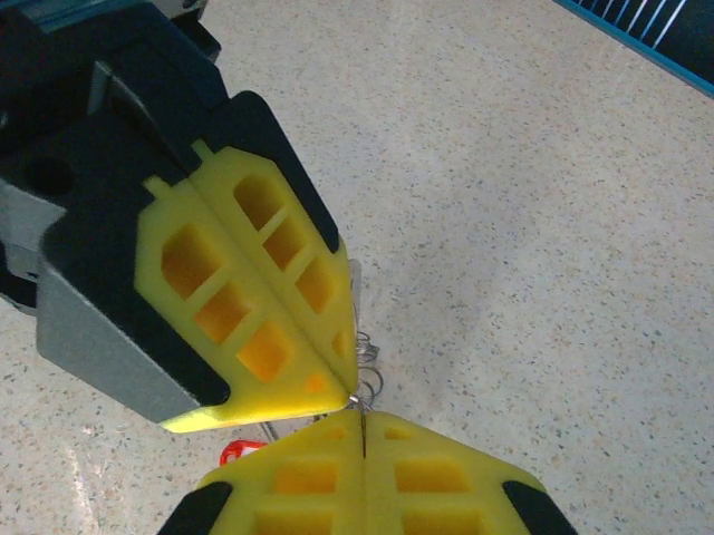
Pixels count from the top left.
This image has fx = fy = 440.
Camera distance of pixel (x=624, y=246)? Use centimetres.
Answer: About 33.2 centimetres
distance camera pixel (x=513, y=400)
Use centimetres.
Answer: About 27.1 centimetres
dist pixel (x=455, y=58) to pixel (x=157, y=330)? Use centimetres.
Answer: About 47.5 centimetres
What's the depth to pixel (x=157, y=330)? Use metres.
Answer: About 0.067 metres
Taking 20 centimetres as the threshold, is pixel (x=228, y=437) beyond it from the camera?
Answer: Yes
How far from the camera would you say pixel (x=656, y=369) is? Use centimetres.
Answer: About 28.1 centimetres
